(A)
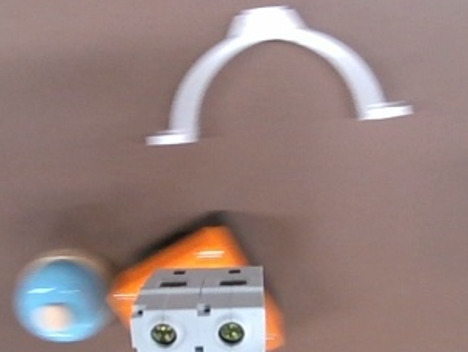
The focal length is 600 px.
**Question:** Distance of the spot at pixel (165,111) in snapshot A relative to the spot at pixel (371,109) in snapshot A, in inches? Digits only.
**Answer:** 5.1

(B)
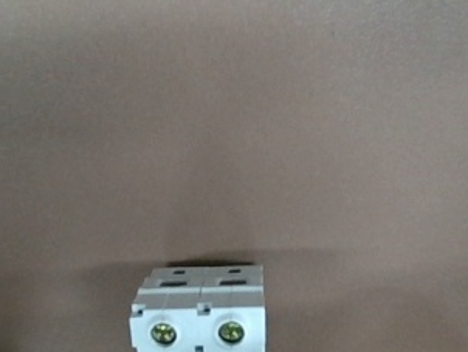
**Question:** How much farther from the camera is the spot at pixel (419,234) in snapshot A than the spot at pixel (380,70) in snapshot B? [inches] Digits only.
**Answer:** 8.8

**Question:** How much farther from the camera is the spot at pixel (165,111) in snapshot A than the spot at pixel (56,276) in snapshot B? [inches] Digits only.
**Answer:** 7.3

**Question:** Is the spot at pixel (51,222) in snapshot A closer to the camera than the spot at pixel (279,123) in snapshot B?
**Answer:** no

